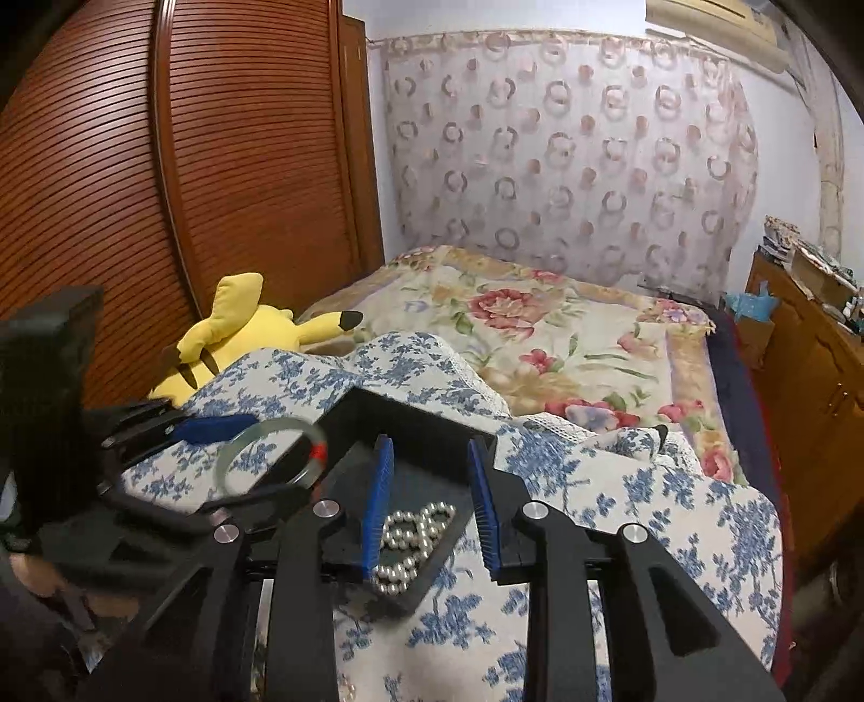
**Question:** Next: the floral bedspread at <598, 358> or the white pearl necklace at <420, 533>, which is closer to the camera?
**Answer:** the white pearl necklace

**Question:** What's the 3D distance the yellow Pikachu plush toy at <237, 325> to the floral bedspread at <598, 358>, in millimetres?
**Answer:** 895 mm

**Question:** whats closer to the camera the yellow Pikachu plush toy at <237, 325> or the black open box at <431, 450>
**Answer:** the black open box

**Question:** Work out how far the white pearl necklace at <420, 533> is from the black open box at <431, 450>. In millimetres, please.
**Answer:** 70 mm

